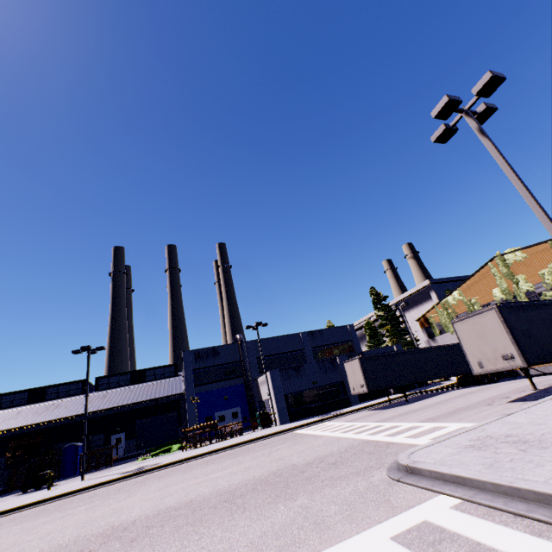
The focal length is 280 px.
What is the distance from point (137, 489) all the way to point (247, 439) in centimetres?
891

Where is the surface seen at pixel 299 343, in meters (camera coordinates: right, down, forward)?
(3.33, 9.51, 38.78)

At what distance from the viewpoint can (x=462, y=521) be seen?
4.68 meters

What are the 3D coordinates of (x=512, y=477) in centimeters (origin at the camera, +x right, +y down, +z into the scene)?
(438, 373, 511)

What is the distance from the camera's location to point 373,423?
648 inches

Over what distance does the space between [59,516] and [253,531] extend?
12037 millimetres

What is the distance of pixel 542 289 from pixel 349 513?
1093 inches

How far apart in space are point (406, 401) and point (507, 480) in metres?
19.8

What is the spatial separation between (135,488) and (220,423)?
18.5 m

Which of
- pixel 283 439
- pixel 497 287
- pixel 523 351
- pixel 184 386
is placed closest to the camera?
pixel 523 351

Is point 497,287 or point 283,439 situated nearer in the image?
point 283,439

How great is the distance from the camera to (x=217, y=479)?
11836 millimetres

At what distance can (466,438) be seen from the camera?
818 cm

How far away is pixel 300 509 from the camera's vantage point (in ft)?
22.2

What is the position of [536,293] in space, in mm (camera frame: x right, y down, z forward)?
(22584, 1530, 23891)

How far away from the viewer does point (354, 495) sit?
6.81 meters

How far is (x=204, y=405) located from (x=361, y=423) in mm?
20791

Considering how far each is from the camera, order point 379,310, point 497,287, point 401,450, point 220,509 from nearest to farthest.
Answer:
point 220,509
point 401,450
point 497,287
point 379,310

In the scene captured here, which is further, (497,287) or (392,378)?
(497,287)

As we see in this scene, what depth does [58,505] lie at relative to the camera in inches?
582

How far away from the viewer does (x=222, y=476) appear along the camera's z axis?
483 inches

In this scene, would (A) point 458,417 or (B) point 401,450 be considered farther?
(A) point 458,417

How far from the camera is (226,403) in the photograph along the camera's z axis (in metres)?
32.8
